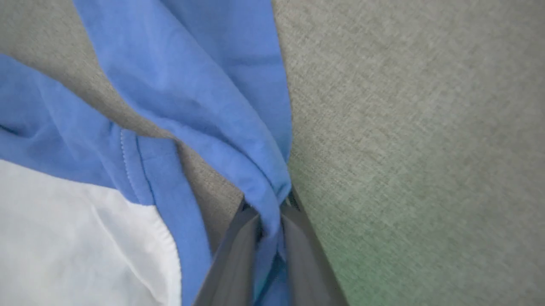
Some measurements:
1. Quick one: depth of the point at x=351, y=94, in inches? Answer in JSON.
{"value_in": 3.7}
2. Quick one: depth of the point at x=346, y=110, in inches? Answer in JSON.
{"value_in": 3.7}
3. Quick one: depth of the point at x=297, y=172, in inches? Answer in JSON.
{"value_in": 3.8}
4. Quick one: depth of the point at x=383, y=266, in inches? Answer in JSON.
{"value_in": 3.8}
5. Quick one: depth of the point at x=69, y=18, in inches? Answer in JSON.
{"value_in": 4.3}
6. Quick one: depth of the point at x=427, y=203, in inches? Answer in JSON.
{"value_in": 3.6}
